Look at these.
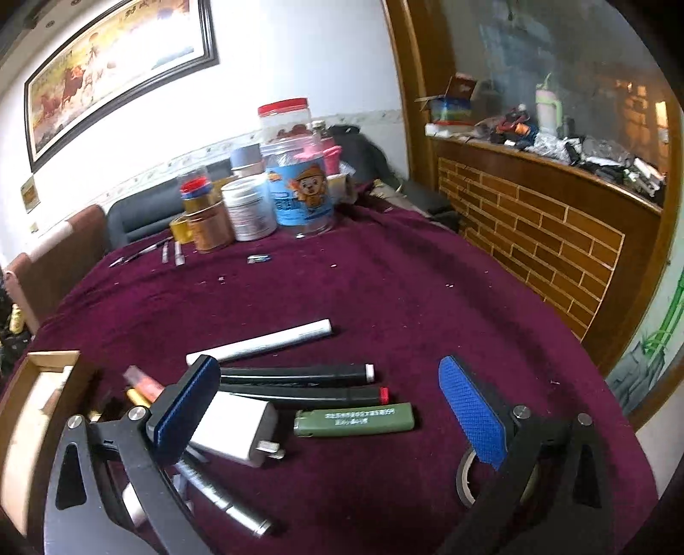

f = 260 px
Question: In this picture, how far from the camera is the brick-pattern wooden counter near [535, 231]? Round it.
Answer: about 24 inches

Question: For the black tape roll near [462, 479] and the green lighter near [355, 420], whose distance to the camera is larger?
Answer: the green lighter

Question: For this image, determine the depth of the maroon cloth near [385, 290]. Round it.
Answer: about 11 inches

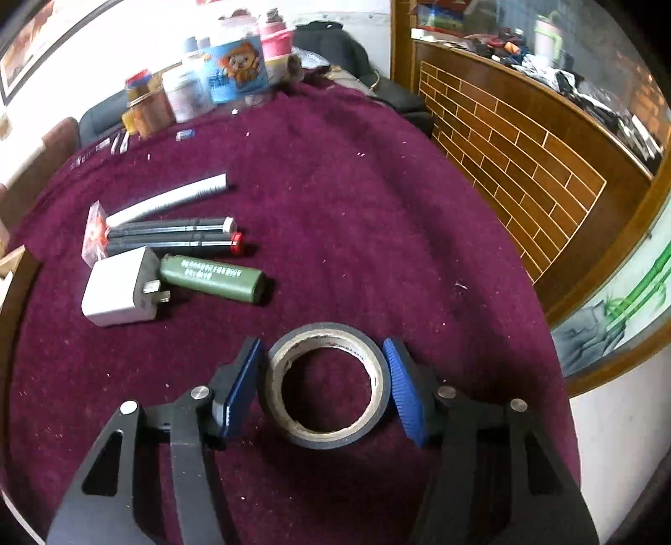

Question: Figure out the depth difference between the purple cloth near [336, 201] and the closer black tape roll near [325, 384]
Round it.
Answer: about 3 inches

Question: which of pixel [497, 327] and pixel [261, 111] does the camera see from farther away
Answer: pixel [261, 111]

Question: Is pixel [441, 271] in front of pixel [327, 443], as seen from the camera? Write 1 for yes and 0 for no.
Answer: 0

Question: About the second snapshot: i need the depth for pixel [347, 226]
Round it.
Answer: about 7 inches

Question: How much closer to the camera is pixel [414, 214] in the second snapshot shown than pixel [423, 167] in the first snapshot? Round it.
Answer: 46 inches

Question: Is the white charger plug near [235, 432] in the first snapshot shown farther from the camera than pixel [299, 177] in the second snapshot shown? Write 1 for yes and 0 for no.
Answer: 0

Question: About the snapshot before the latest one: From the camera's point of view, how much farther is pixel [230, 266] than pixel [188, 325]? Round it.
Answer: about 4 inches

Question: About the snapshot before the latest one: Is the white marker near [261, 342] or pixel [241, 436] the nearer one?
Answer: pixel [241, 436]

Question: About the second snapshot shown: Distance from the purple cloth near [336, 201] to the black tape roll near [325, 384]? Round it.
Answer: about 5 inches

